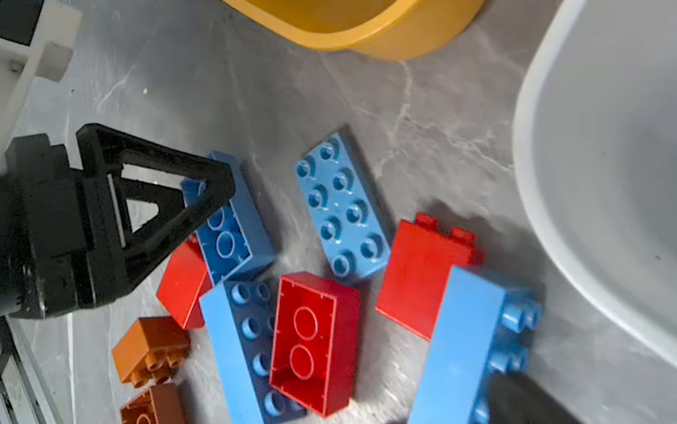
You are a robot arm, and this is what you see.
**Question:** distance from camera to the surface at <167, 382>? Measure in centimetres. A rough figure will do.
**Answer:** 33 centimetres

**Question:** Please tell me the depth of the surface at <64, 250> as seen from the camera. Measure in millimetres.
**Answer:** 201 millimetres

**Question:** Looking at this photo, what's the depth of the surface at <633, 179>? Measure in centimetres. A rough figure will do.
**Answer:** 21 centimetres

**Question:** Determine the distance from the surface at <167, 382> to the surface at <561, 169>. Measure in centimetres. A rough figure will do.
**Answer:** 24 centimetres

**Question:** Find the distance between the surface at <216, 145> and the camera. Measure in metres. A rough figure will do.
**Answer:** 0.33 metres

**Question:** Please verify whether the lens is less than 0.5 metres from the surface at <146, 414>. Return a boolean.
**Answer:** true

